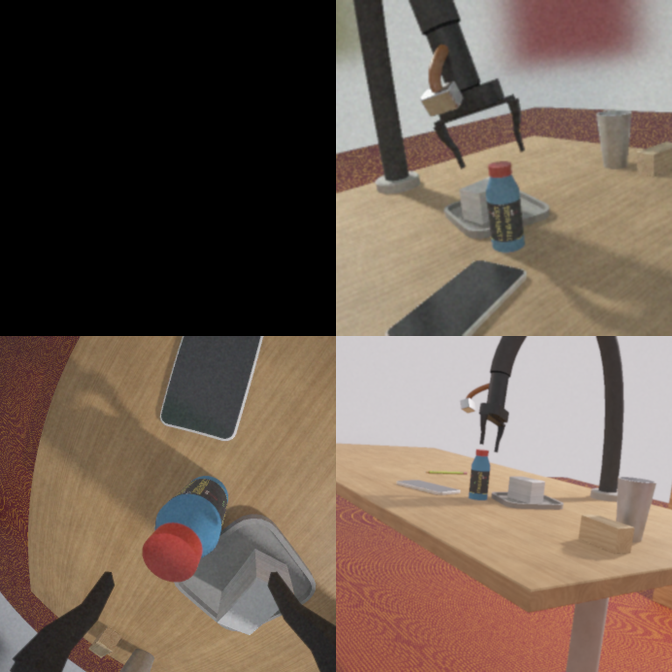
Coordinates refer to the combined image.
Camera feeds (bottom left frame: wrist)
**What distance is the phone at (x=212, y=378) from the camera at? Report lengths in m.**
0.154 meters

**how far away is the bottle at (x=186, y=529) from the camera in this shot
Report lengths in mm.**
103 millimeters

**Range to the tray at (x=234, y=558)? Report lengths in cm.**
20.7 centimeters

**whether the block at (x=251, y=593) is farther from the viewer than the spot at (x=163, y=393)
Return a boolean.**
false

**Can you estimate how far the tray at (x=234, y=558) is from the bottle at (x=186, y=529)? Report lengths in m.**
0.130 meters

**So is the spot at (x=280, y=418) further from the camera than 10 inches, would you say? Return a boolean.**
false

